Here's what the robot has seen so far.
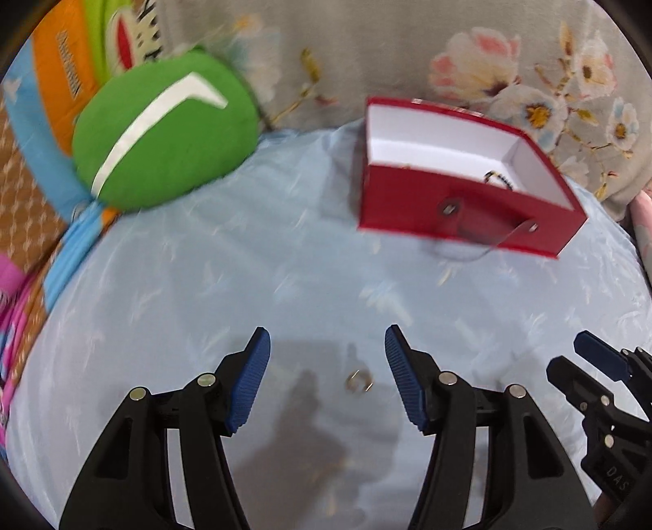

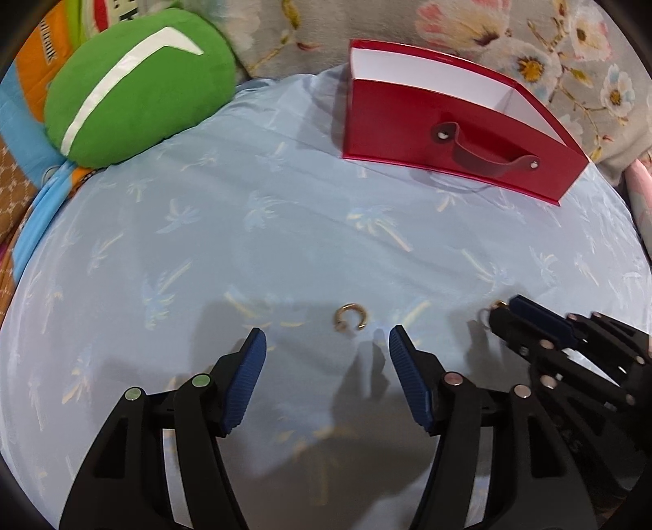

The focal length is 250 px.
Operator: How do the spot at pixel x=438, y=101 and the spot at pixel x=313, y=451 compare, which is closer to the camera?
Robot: spot at pixel x=313, y=451
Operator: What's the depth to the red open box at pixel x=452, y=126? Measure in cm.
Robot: 19.3
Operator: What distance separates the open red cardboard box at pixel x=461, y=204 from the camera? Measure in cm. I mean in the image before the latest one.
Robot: 24.2
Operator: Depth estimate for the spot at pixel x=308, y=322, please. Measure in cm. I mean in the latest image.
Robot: 14.2
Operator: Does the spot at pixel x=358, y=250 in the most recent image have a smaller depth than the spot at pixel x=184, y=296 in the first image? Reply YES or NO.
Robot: YES.
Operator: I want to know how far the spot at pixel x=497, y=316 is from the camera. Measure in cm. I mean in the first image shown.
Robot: 21.0
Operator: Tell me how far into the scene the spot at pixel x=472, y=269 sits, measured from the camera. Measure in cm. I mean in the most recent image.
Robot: 16.8
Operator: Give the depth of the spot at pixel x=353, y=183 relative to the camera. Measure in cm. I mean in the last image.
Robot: 22.3
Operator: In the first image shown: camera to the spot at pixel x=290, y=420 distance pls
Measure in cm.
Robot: 15.3
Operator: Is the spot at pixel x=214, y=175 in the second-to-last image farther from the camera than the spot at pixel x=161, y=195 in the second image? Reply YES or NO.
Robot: YES.
